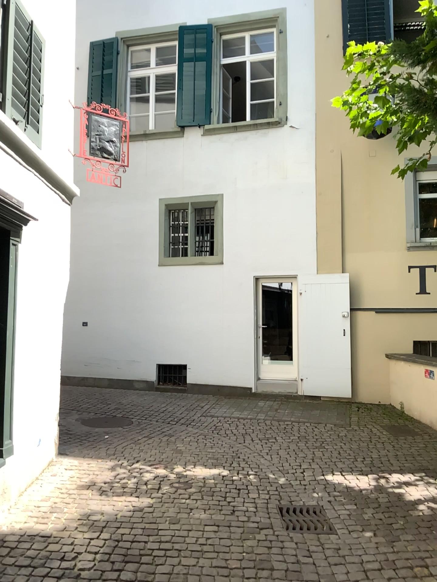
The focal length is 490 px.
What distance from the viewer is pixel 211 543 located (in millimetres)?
3316

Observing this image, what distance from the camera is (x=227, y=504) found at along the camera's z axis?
3.99 meters

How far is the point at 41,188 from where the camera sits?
4.44m

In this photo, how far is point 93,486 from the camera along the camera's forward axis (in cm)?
423

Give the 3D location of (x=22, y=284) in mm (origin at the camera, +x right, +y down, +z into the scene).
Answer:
(-1708, -45, 4215)

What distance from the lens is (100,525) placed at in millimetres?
3494

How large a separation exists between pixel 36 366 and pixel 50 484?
3.38 ft

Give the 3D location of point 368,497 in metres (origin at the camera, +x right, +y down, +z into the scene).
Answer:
(1.29, 1.80, 4.18)

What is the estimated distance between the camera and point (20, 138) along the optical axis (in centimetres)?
402

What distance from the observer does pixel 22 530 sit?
3350mm

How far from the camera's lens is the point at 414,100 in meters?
3.97

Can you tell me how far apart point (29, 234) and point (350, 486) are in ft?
12.0

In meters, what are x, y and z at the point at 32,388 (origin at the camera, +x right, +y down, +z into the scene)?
(-1.68, 0.89, 4.34)

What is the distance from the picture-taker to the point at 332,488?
14.4 feet
